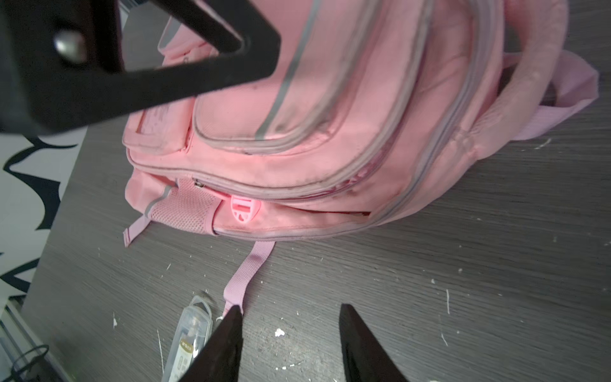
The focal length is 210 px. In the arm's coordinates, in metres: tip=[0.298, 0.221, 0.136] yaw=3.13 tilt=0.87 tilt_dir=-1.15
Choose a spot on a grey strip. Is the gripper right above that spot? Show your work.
Grey strip: at (168, 187)
Where the gripper would land: (349, 286)
Error right in the image ≈ -0.193 m
Error up in the image ≈ 0.103 m
Image right, in the arm's axes = (cos(yaw), sin(yaw)) = (cos(3.13), sin(3.13)) = (-1.000, 0.012)
Image up, in the arm's axes = (-sin(yaw), cos(yaw)) = (-0.012, -1.000)
Move = error right * image right + error up * image up = -0.193 * (-1.000, 0.012) + 0.103 * (-0.012, -1.000) = (0.192, -0.105) m
Goal = tip + move = (0.298, 0.221) + (0.192, -0.105) = (0.490, 0.116) m
Length of the move = sqrt(0.192^2 + (-0.105)^2) = 0.219 m
Lined up (within 0.02 m)? 0.219 >= 0.02, so no
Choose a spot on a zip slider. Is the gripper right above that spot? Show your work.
Zip slider: at (245, 207)
Where the gripper would land: (349, 286)
Error right in the image ≈ -0.080 m
Error up in the image ≈ 0.068 m
Image right, in the arm's axes = (cos(yaw), sin(yaw)) = (cos(3.13), sin(3.13)) = (-1.000, 0.012)
Image up, in the arm's axes = (-sin(yaw), cos(yaw)) = (-0.012, -1.000)
Move = error right * image right + error up * image up = -0.080 * (-1.000, 0.012) + 0.068 * (-0.012, -1.000) = (0.079, -0.069) m
Goal = tip + move = (0.298, 0.221) + (0.079, -0.069) = (0.377, 0.152) m
Length of the move = sqrt(0.079^2 + (-0.069)^2) = 0.105 m
Lined up (within 0.02 m)? 0.105 >= 0.02, so no
